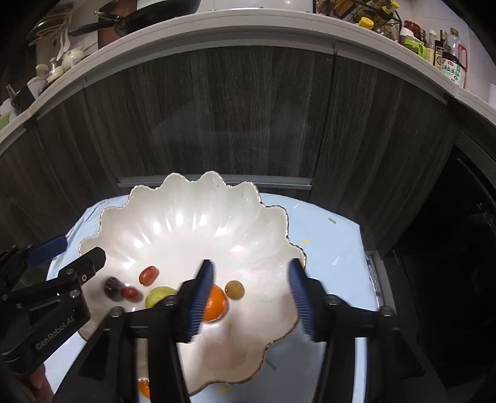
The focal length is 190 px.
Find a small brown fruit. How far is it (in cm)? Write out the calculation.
Location: (234, 289)
Edges: (227, 282), (242, 297)
Apparent size = sqrt((242 - 227)^2 + (297 - 282)^2) = 21 px
Real size: about 2.5 cm
Distance from the camera = focal length * real size / apparent size = 190 * 2.5 / 21 = 22.6 cm
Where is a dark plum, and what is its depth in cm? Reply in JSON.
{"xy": [112, 285], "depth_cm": 18.5}
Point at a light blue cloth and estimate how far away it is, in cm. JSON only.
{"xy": [325, 248], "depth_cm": 26.1}
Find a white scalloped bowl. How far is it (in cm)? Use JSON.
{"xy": [186, 217], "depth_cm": 28.3}
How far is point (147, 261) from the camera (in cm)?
24.8
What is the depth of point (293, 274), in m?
0.105
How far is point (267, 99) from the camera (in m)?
0.333
